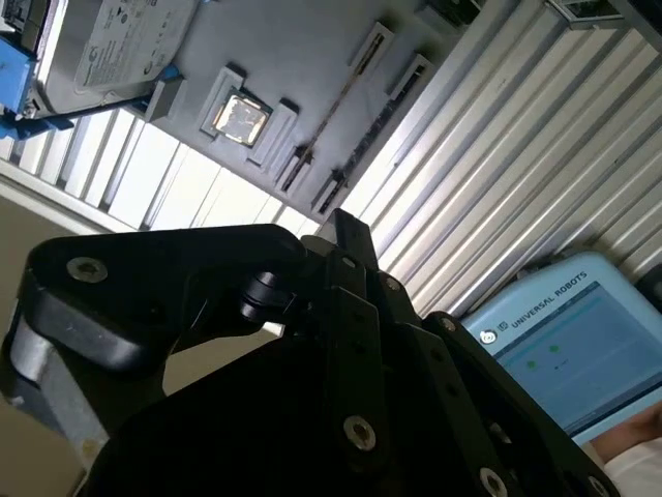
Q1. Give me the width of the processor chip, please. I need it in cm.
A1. 3.3cm.

